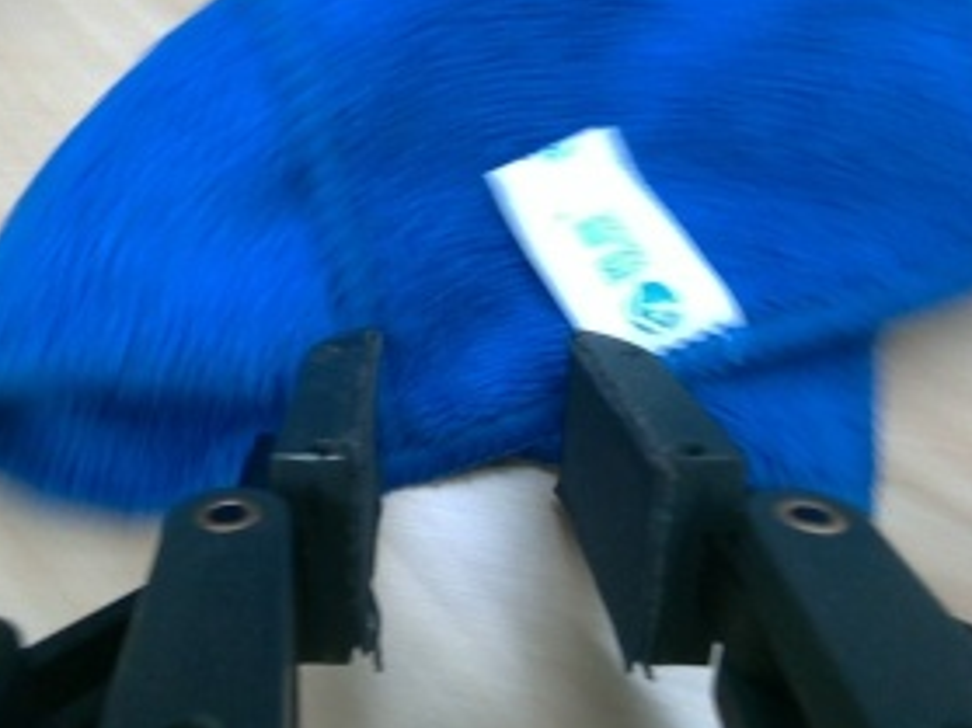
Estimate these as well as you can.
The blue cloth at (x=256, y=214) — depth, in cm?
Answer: 9.8 cm
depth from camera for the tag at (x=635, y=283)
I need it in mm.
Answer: 96 mm
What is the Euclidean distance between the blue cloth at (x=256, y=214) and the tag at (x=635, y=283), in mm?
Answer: 50 mm
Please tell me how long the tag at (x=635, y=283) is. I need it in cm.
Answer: 3.1 cm
